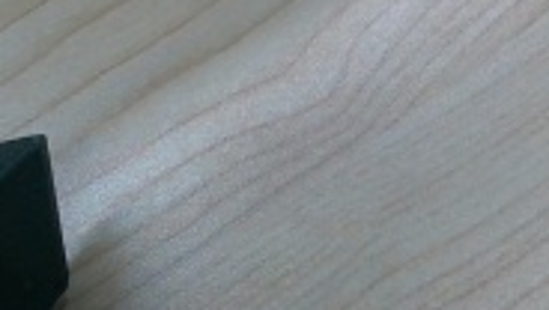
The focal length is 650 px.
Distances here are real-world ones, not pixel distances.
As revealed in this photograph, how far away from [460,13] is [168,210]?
72 millimetres

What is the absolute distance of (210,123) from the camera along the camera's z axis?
0.126 metres

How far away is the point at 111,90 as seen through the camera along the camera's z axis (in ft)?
0.428

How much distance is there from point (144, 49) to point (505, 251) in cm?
8.1

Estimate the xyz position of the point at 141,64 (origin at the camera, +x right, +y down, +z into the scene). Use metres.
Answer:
(-0.026, -0.018, 0.133)

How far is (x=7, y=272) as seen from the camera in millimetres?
80

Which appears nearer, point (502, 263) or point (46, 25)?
point (502, 263)

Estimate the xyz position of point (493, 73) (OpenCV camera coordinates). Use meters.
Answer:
(0.044, -0.016, 0.127)

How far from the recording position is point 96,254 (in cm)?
11.7

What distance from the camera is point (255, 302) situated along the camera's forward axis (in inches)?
4.38

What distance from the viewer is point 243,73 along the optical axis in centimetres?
13.1

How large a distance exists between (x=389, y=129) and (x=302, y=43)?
26mm

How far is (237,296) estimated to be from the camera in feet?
0.367

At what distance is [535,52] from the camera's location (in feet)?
0.424

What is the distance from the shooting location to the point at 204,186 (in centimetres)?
12.1

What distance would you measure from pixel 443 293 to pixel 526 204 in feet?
0.077

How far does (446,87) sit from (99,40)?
71 millimetres

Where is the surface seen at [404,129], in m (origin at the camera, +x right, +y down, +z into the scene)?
(0.025, -0.005, 0.123)
